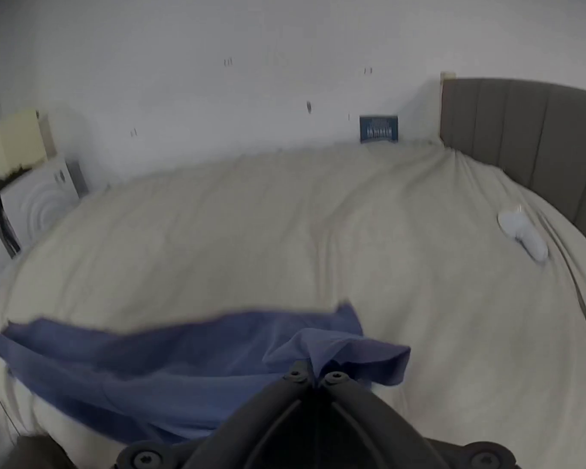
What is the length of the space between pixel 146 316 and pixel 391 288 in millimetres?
341

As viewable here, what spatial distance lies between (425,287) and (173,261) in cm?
40.2

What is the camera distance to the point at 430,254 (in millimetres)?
314

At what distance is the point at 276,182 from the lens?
0.646m

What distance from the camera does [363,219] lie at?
0.412 meters

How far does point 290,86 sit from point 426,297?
1055 mm

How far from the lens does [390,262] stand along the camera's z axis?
1.033 feet

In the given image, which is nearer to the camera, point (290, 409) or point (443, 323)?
point (290, 409)

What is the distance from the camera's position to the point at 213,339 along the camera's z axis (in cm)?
24.3

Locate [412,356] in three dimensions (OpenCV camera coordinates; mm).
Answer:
(117, 119, 199)

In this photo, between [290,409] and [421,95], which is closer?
[290,409]

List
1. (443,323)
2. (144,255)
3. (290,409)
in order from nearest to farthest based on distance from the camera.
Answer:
(290,409) < (443,323) < (144,255)

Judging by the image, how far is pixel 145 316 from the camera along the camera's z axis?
0.990 feet

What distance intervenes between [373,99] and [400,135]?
0.211 m

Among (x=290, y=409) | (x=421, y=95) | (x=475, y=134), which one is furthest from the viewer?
(x=421, y=95)

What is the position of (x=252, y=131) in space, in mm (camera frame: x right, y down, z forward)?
(-201, -495, 1113)

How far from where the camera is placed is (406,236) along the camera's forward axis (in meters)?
0.354

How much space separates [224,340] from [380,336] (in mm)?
167

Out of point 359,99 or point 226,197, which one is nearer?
point 226,197

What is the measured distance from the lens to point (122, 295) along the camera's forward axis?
34.6 centimetres

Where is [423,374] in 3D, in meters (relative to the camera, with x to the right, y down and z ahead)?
(0.120, 0.130, 0.180)

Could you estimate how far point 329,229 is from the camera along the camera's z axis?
0.402m

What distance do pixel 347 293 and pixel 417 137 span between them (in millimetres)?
1039
